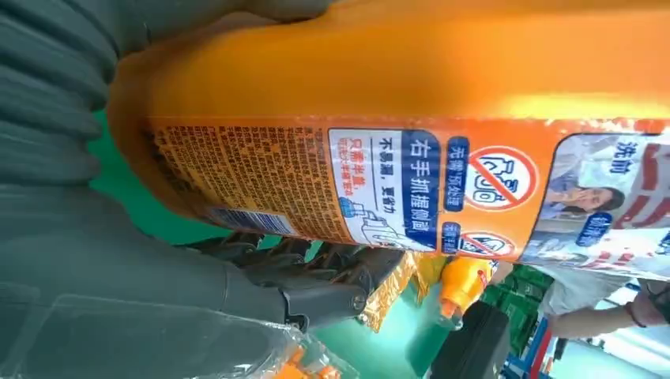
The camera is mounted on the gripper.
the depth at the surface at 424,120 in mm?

76 millimeters.

